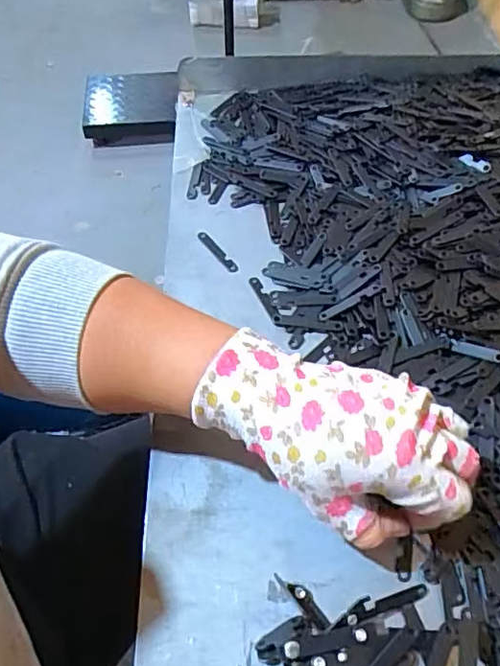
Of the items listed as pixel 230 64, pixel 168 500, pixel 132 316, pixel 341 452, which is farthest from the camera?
pixel 230 64

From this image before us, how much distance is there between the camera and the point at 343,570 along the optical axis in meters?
0.33

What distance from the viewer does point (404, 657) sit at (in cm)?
30.3

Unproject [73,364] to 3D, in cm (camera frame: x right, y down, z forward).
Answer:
(-9.7, 1.7, 31.1)

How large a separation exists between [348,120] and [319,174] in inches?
3.29

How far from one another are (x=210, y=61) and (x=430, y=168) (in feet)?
0.84

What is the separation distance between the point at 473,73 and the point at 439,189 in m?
0.20

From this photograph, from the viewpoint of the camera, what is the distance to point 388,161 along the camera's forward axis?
1.679 feet

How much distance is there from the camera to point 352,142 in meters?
0.53

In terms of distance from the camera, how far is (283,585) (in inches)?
12.71

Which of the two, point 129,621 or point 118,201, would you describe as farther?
point 118,201

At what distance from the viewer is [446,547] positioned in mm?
335

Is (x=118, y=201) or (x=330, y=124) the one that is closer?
(x=330, y=124)

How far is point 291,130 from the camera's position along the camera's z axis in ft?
1.82

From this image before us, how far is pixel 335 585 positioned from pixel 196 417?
0.12 meters

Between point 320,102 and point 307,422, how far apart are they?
1.383 ft

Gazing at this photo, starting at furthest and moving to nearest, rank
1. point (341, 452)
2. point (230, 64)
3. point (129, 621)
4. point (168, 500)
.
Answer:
point (230, 64)
point (129, 621)
point (168, 500)
point (341, 452)

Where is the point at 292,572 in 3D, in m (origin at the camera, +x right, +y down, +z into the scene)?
(0.024, 0.136, 0.328)

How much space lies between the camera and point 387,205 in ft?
1.59

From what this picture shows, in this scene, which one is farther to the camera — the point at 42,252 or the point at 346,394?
the point at 42,252

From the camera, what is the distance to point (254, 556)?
1.089 feet

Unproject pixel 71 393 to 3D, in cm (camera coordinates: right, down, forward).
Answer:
(-10.2, 3.4, 32.3)

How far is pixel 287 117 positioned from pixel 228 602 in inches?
17.62
